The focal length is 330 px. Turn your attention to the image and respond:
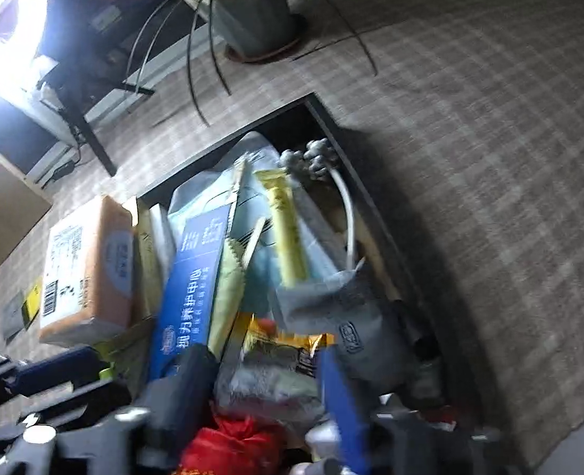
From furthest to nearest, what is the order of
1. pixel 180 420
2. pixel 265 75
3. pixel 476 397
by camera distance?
pixel 265 75, pixel 476 397, pixel 180 420

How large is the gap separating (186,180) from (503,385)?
13.02 inches

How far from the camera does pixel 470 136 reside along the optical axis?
0.268m

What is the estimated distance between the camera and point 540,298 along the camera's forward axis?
0.638 feet

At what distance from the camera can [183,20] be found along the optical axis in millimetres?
475

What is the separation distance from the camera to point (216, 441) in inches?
6.17

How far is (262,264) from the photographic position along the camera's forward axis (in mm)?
234

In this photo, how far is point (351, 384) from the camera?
0.281 feet

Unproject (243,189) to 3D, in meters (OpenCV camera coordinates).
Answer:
(-0.040, -0.041, 0.270)

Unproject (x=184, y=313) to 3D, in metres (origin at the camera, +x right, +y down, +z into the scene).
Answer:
(-0.076, 0.053, 0.218)

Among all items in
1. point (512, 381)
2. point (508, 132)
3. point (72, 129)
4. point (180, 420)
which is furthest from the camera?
point (72, 129)

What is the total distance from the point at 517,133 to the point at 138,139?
0.492 m

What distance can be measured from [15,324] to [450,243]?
612 mm

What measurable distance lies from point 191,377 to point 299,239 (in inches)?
6.06

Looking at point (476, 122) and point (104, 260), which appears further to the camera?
point (476, 122)

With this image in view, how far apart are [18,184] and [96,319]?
0.438 metres

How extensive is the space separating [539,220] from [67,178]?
68.1 cm

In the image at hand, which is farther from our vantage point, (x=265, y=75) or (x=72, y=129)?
(x=72, y=129)

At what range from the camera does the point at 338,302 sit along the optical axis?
19.1cm

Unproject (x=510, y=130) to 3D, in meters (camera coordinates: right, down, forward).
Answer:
(0.216, -0.109, 0.255)

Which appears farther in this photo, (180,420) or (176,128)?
(176,128)

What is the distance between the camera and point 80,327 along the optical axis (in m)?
0.189

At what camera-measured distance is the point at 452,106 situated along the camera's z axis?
287mm
